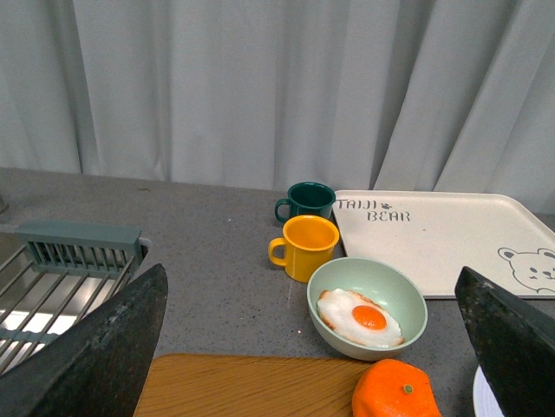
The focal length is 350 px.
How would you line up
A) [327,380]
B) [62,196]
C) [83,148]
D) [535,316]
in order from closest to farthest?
[535,316], [327,380], [62,196], [83,148]

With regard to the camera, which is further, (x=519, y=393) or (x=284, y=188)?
(x=284, y=188)

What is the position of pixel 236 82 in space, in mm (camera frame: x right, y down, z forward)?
(-68, -219, 579)

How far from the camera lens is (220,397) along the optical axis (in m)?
0.331

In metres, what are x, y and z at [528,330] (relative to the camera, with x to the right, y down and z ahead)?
(0.054, 0.025, 0.074)

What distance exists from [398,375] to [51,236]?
52.1cm

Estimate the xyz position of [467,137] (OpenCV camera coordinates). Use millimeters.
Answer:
(337, -134, 606)

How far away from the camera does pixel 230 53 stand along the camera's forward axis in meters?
0.553

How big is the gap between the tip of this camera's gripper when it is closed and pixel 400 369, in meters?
0.257

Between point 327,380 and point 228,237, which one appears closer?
point 327,380

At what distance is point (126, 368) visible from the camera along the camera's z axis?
7.8 cm

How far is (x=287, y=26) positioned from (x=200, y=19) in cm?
13.4

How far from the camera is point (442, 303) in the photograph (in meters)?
0.468

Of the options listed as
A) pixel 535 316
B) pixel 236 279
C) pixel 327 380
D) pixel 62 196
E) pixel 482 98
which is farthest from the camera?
pixel 62 196

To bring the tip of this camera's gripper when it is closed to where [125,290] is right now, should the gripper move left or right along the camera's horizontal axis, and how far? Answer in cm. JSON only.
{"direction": "left", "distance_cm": 4.7}

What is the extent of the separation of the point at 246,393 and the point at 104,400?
29.8cm

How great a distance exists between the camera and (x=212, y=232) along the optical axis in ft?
1.871

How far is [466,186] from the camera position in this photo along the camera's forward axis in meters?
0.676

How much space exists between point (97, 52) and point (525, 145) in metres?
0.757

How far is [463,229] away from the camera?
0.612 m

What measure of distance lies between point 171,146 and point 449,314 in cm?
54.7

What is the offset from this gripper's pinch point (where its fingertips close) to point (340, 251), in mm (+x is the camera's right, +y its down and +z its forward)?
(90, 41, 444)

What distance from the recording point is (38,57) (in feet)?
1.907

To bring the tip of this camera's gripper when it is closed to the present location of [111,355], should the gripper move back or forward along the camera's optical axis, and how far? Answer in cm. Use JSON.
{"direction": "back", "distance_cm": 3.0}

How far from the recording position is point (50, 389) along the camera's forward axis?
5.7 centimetres

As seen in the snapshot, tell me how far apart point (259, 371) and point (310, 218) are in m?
0.220

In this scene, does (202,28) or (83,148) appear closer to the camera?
(202,28)
